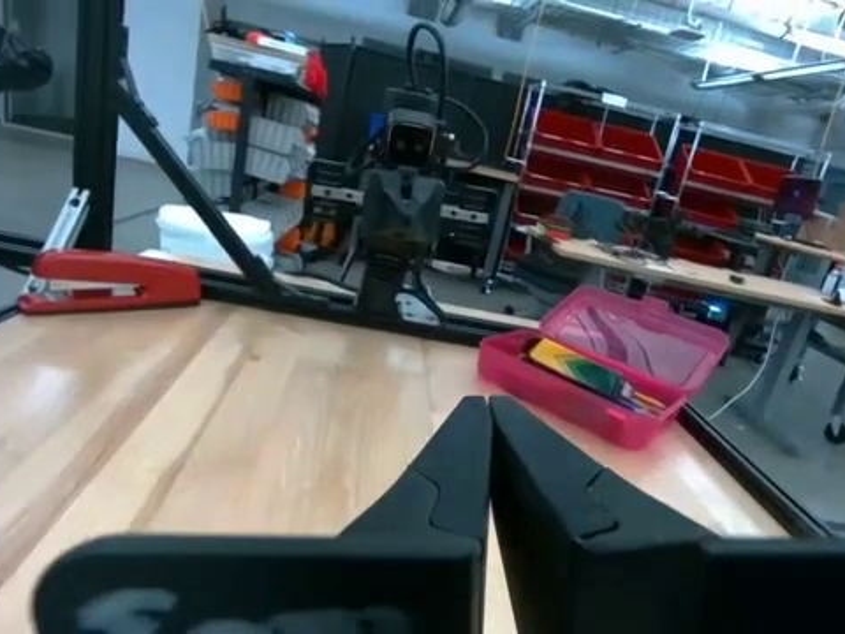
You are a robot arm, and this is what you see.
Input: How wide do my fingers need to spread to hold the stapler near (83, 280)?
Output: 0.062 metres
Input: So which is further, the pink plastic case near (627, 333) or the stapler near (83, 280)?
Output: the pink plastic case
